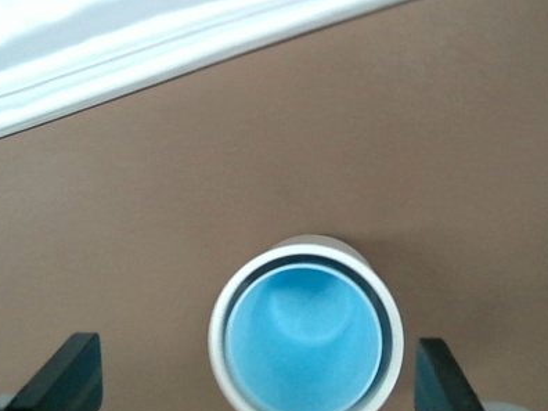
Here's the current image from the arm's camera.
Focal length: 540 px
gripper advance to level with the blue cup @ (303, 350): 15.7 cm.
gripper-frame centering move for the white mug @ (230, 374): 2.1 cm to the left, 5.2 cm down.
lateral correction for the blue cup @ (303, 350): Right.
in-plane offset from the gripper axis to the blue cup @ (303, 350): 1.6 cm to the right, 6.8 cm down.
